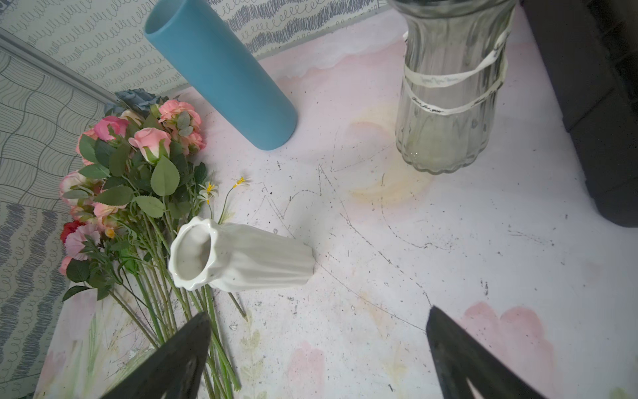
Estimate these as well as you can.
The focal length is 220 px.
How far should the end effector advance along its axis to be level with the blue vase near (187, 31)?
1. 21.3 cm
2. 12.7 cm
1
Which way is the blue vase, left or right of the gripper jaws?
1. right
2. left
2
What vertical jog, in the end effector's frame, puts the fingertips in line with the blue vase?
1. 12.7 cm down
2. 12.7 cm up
2
